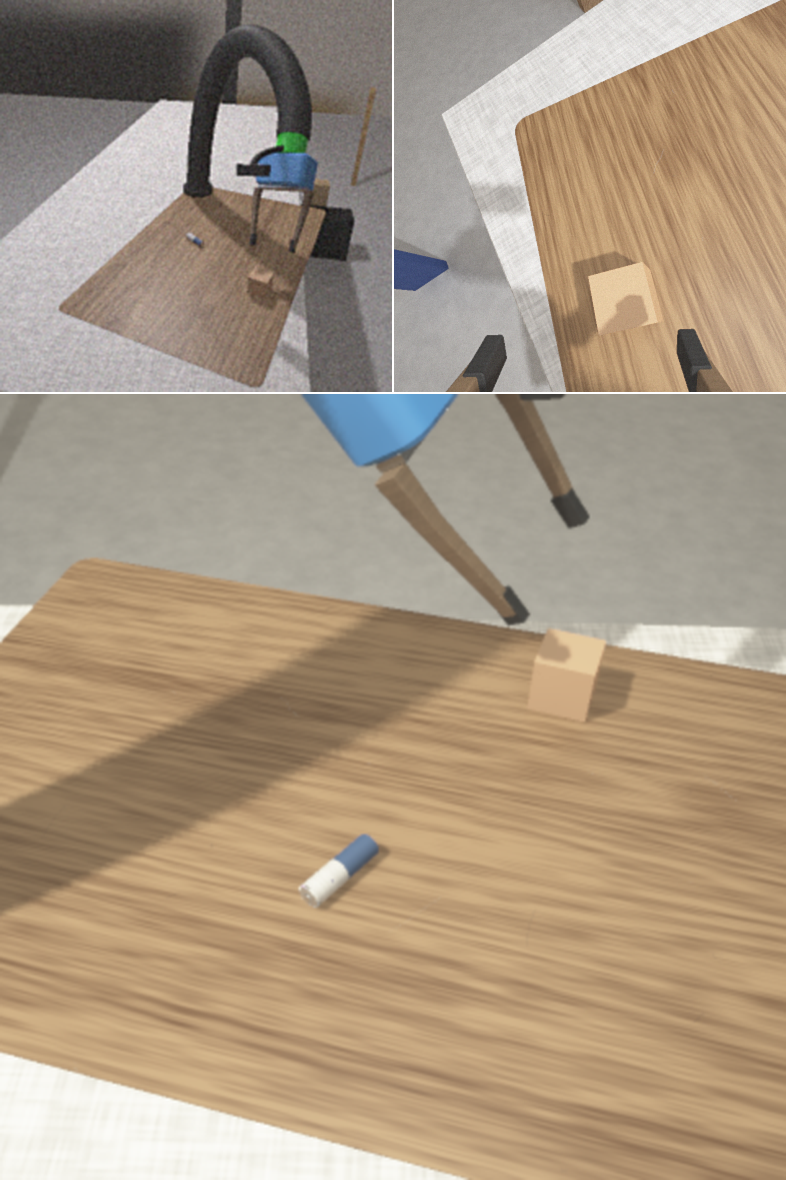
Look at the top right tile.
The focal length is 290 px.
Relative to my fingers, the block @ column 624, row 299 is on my right.
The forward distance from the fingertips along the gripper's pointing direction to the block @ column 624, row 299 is 52 millimeters.
